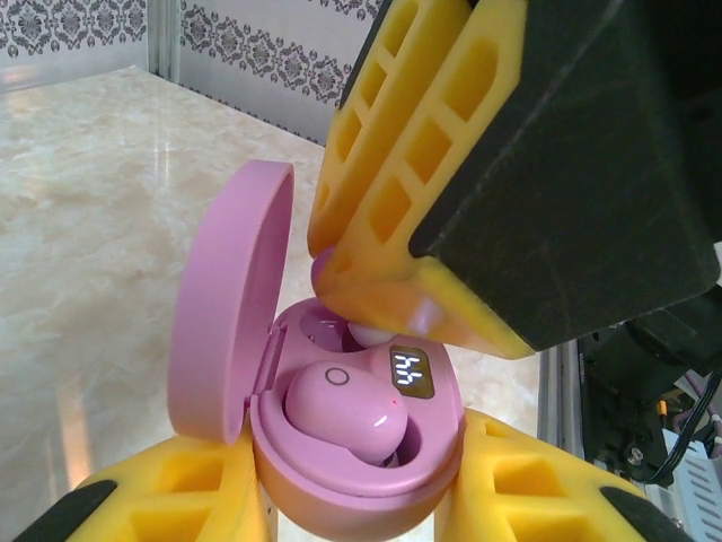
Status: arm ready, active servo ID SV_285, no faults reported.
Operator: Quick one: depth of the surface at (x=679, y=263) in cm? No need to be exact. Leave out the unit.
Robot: 7
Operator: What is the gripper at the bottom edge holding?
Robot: It is holding a pink earbud charging case.
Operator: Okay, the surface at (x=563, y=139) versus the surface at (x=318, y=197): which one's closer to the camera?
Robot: surface at (x=563, y=139)
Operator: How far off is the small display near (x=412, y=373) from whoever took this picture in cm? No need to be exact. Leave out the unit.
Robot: 9
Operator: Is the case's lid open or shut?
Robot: The lid is open.
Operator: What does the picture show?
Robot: Yellow and black robot grippers are handling a pink earbud case above a pale marbled surface, with a patterned wall behind.
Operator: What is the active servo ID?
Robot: SV_285
